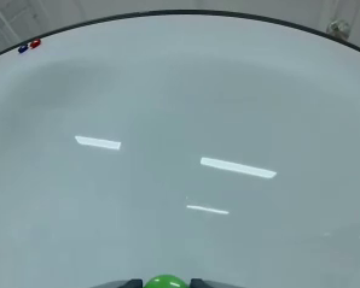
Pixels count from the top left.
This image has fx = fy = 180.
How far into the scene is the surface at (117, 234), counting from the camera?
10.7 centimeters
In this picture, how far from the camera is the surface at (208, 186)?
12.6 centimeters
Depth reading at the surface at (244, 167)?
13.3 centimeters
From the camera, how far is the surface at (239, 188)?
12.4 centimeters
